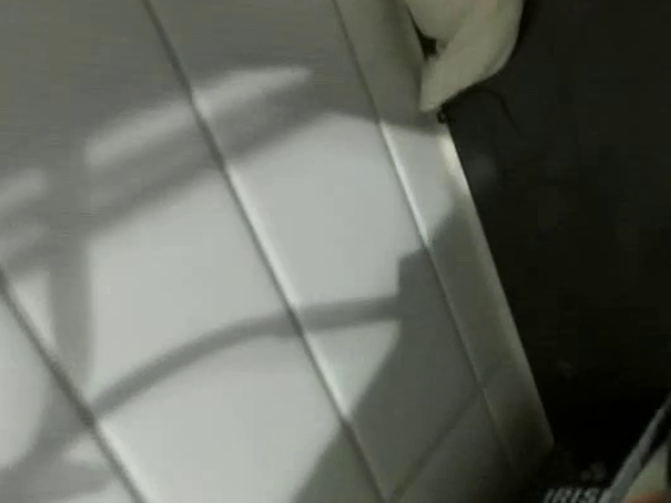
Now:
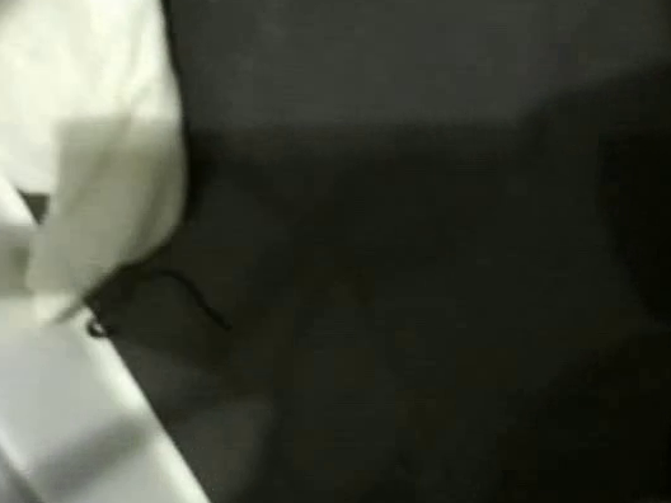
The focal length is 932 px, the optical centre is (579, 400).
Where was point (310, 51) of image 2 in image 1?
out of view
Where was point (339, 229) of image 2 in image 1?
out of view
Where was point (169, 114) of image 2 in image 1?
out of view
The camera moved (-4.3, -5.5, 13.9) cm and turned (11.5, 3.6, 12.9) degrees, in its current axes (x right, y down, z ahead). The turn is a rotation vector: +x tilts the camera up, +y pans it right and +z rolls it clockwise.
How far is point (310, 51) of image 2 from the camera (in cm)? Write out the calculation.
Same point in image 1: out of view, so can't triangulate
Depth ≈ 16.1 cm
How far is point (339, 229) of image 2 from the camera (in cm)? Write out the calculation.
Same point in image 1: out of view, so can't triangulate
Depth ≈ 17.7 cm
